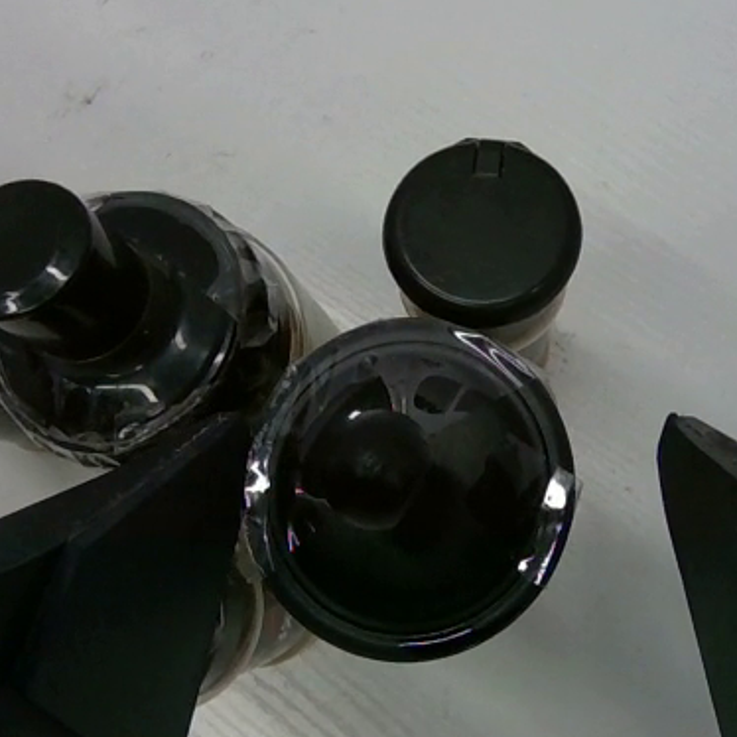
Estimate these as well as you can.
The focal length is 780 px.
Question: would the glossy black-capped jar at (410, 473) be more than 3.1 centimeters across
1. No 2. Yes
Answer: 2

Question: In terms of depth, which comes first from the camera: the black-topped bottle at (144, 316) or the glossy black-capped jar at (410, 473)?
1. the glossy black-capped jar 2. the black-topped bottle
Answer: 1

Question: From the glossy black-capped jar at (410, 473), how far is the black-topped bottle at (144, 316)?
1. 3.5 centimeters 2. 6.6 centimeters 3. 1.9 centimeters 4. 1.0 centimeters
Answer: 2

